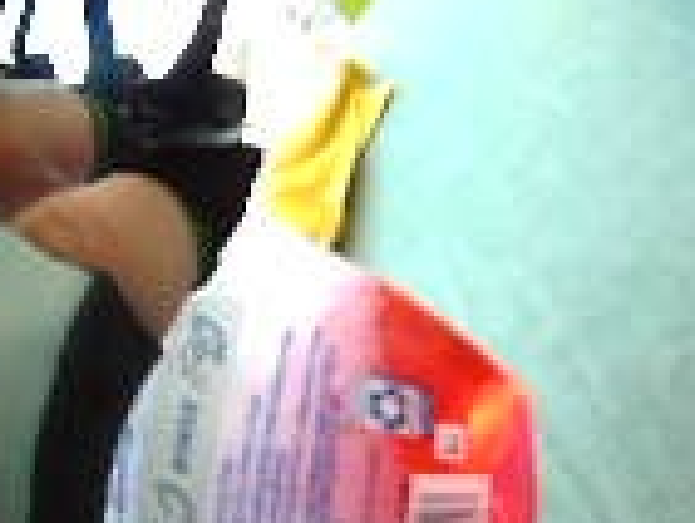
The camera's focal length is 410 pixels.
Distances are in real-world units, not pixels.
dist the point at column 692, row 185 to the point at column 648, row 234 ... 2.9 cm.
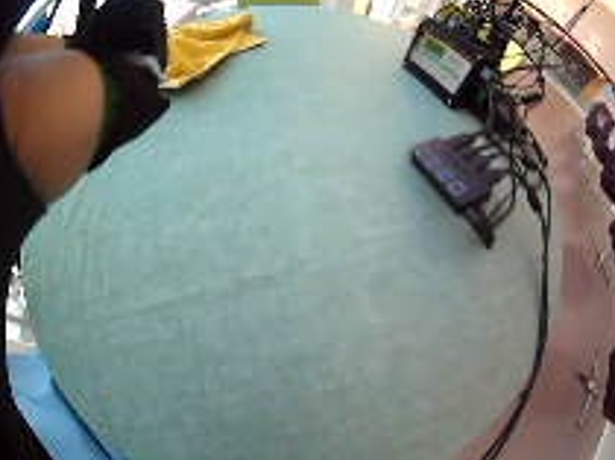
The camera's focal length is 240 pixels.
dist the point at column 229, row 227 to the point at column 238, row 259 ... 2.8 cm.
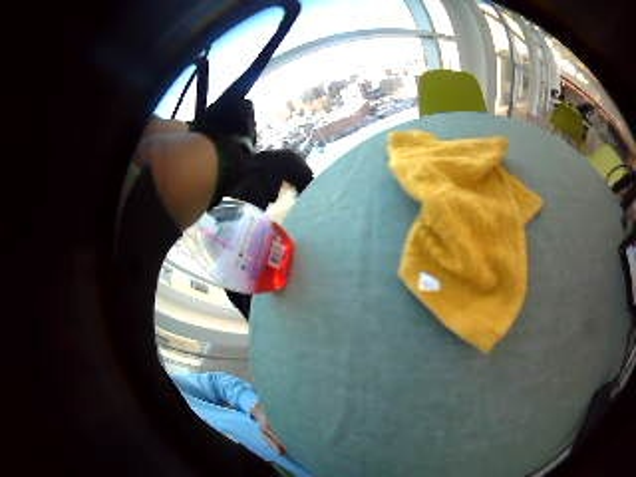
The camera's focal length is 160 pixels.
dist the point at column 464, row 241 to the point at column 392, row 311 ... 9.0 cm.
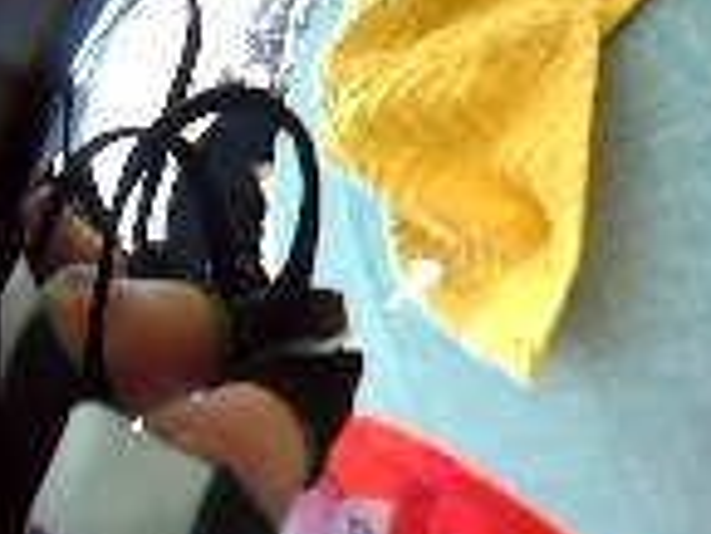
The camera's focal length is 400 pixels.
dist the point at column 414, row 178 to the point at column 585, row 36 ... 7.9 cm.
